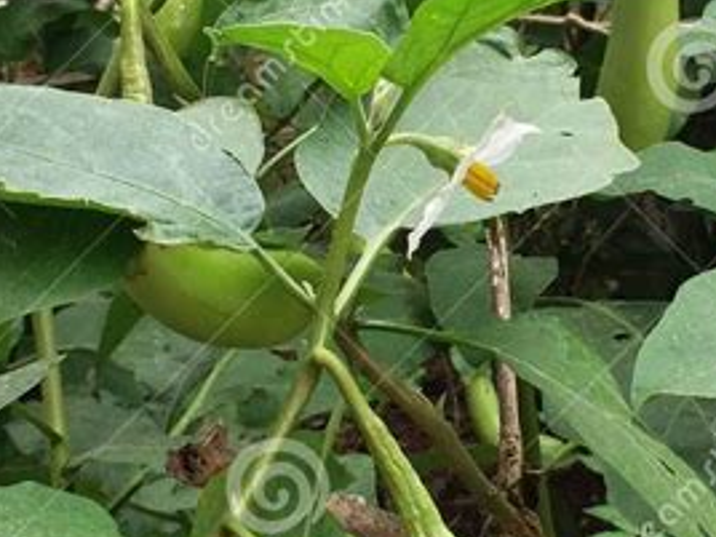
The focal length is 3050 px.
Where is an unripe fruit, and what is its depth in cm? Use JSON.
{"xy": [223, 295], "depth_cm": 115.8}
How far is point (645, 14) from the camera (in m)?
1.426
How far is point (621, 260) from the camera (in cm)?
184.0
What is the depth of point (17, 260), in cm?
113.6
